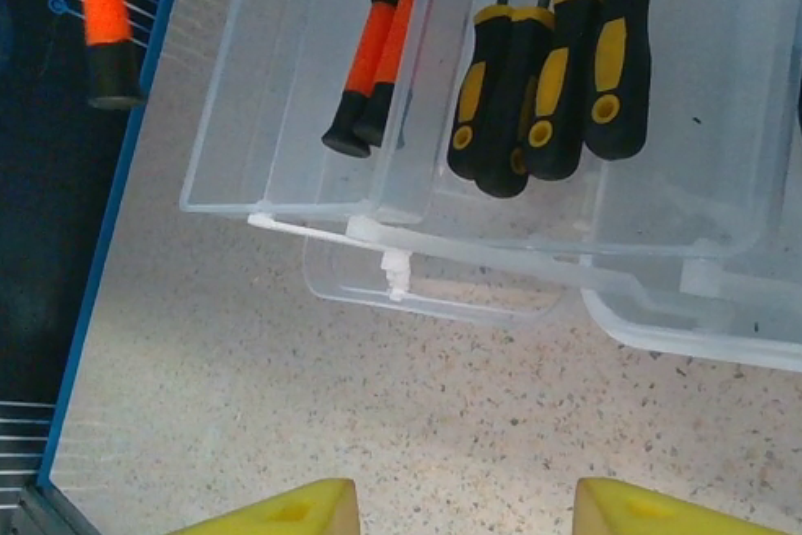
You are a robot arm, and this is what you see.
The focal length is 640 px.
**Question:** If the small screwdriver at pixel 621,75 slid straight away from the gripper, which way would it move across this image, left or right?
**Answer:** right

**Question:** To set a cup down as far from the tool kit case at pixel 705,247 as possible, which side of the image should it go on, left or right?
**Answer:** left

